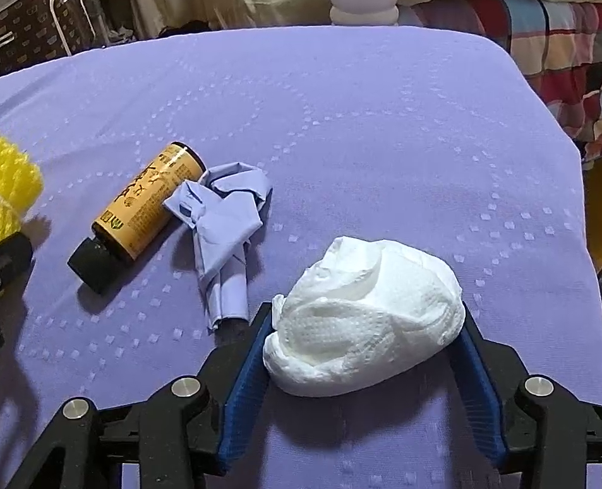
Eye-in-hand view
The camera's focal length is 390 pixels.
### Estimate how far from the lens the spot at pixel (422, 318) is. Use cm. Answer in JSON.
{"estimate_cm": 8.8}

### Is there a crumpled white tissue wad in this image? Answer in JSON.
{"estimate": true}

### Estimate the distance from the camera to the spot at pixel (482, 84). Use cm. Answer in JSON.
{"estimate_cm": 19.3}

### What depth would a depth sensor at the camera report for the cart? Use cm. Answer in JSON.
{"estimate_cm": null}

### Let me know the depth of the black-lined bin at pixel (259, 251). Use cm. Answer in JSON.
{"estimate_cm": null}

